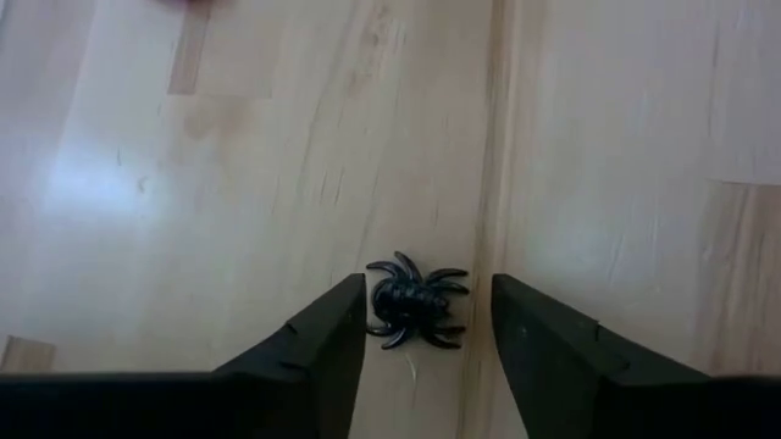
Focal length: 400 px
(1) the 3d offset from hand to the spider in hand frame
Give it in inches.
Solution: 0.2 inches left, 0.2 inches down, 0.0 inches forward
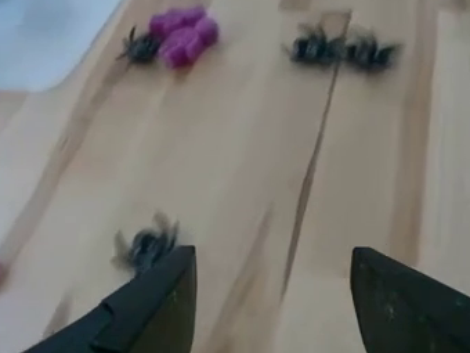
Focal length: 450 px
(2) the 3d offset from hand to the small black spider at x=140, y=46 in hand frame
Give it in inches.
Solution: 2.6 inches left, 1.7 inches up, 6.9 inches forward
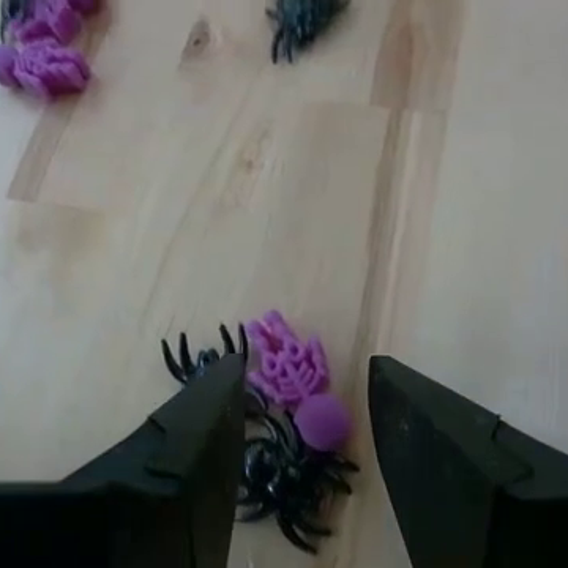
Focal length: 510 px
(3) the 3d offset from hand to the black spider at x=294, y=24 in hand frame
Give it in inches.
Solution: 0.0 inches left, 3.1 inches up, 3.3 inches forward
